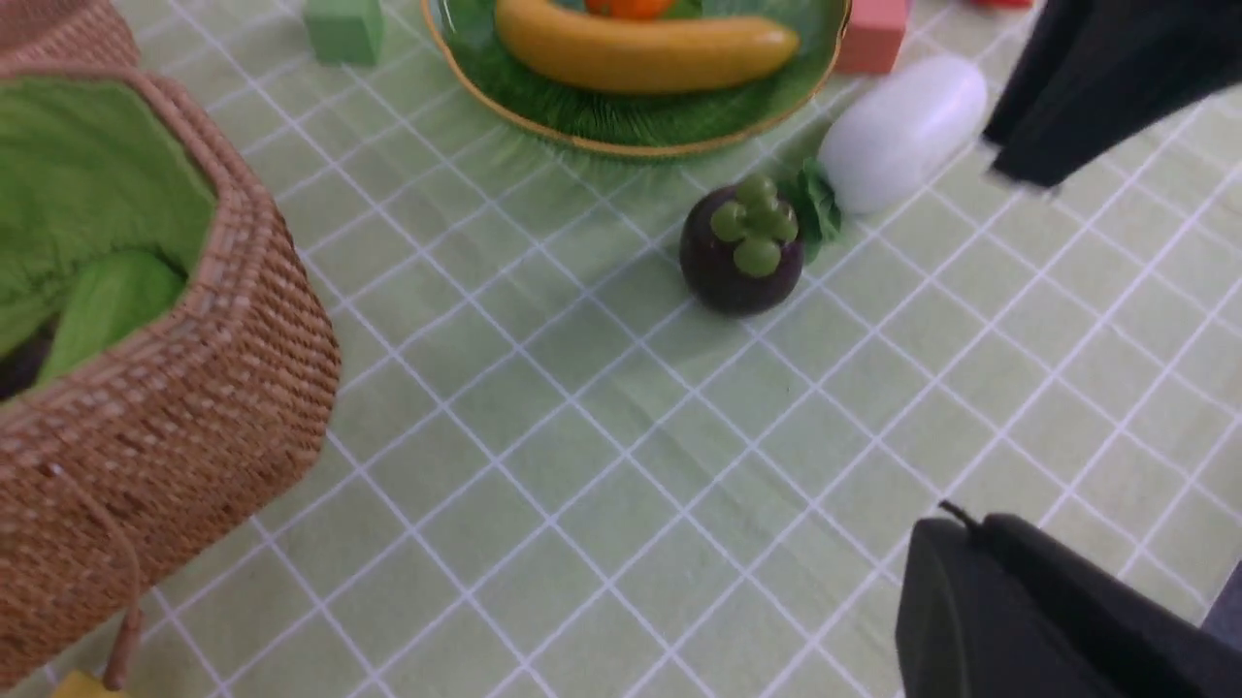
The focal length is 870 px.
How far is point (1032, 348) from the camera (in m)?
0.471
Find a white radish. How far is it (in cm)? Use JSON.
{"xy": [903, 132], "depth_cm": 47.7}
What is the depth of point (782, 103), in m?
0.506
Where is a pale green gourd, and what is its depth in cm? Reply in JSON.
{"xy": [107, 301], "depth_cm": 37.6}
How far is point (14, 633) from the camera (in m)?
0.327
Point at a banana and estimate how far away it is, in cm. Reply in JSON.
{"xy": [640, 52], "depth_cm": 48.4}
